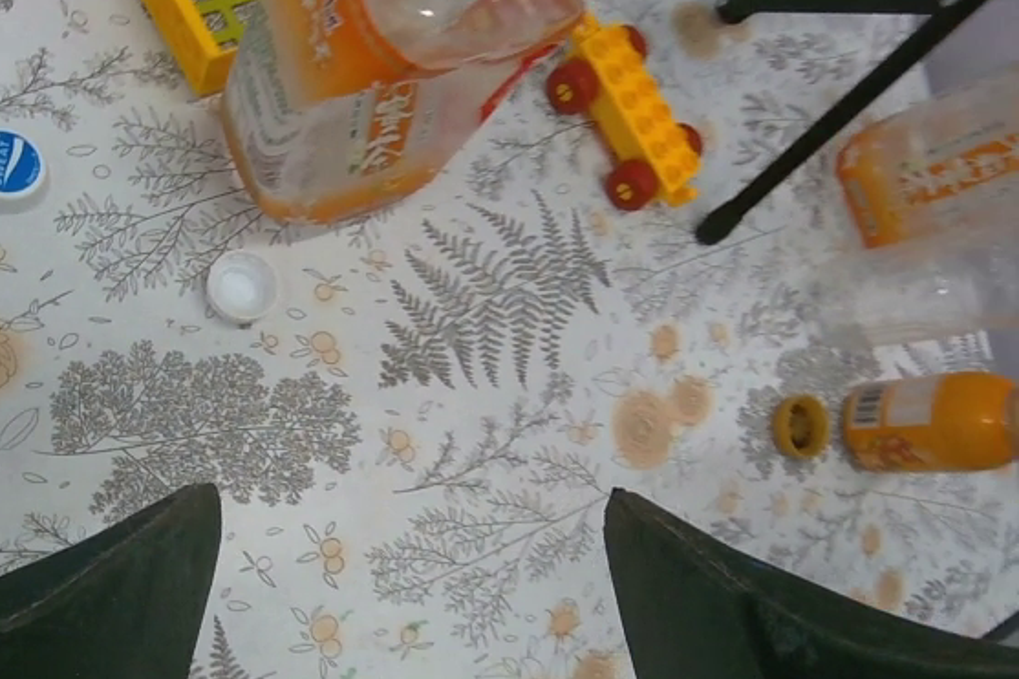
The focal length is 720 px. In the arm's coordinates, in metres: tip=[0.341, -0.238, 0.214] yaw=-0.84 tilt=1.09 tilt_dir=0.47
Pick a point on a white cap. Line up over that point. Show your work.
White cap: at (240, 284)
Going straight down, the gripper lands at: (228, 515)
Error right in the picture ≈ -0.001 m
Error up in the picture ≈ 0.103 m
Picture right, in the arm's axes = (cos(yaw), sin(yaw)) = (cos(-0.84), sin(-0.84)) = (0.667, -0.745)
Picture up, in the arm's axes = (-sin(yaw), cos(yaw)) = (0.745, 0.667)
Move = error right * picture right + error up * picture up = -0.001 * (0.667, -0.745) + 0.103 * (0.745, 0.667) = (0.076, 0.069) m
Target = tip + move = (0.341, -0.238) + (0.076, 0.069) = (0.417, -0.169) m
Length of the move = sqrt(0.076^2 + 0.069^2) = 0.103 m
Lined up before moving (within 0.02 m)? 0.103 >= 0.02, so no
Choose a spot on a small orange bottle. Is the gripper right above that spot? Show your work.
Small orange bottle: at (952, 421)
Going straight down, the gripper lands at: (228, 515)
Error right in the picture ≈ 0.408 m
Error up in the picture ≈ 0.057 m
Picture right, in the arm's axes = (cos(yaw), sin(yaw)) = (cos(-0.84), sin(-0.84)) = (0.667, -0.745)
Picture up, in the arm's axes = (-sin(yaw), cos(yaw)) = (0.745, 0.667)
Move = error right * picture right + error up * picture up = 0.408 * (0.667, -0.745) + 0.057 * (0.745, 0.667) = (0.315, -0.266) m
Target = tip + move = (0.341, -0.238) + (0.315, -0.266) = (0.656, -0.504) m
Length of the move = sqrt(0.315^2 + (-0.266)^2) = 0.412 m
Lined up (within 0.02 m)? 0.412 >= 0.02, so no
